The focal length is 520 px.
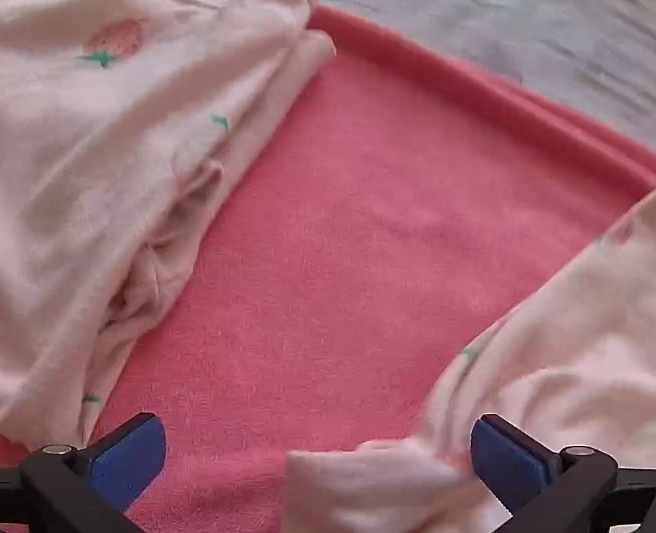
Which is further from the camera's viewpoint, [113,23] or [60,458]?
[113,23]

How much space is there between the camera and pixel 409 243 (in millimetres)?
209

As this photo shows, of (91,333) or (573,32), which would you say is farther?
(573,32)

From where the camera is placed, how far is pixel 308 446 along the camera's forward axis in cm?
16.6

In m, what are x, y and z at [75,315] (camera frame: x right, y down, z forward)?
(-0.080, 0.015, 0.154)

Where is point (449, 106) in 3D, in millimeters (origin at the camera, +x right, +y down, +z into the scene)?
(60, -79, 249)

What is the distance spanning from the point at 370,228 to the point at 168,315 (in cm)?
8.5

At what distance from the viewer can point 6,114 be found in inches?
7.71

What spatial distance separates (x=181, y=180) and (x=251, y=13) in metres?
0.099

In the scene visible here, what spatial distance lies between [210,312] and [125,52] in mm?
135

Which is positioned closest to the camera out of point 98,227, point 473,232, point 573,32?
point 98,227

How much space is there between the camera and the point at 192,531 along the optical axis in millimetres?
148

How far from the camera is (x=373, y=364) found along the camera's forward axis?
0.602 feet

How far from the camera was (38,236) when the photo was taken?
174mm

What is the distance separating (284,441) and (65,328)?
8.0 centimetres

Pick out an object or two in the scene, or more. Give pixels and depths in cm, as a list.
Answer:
- fuzzy pink blanket (324, 232): 20.7 cm
- strawberry-print garment (10, 147): 19.0 cm

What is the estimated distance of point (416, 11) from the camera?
0.288 metres

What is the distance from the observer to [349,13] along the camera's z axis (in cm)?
28.1
